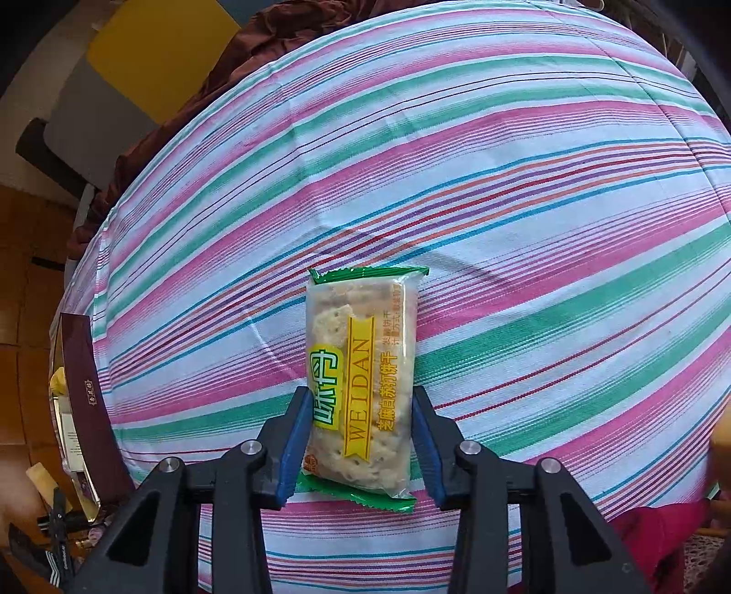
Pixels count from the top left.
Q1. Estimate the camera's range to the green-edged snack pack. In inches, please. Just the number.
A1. 4.5

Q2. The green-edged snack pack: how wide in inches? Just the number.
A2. 1.8

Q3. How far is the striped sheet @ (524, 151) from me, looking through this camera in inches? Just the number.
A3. 4.9

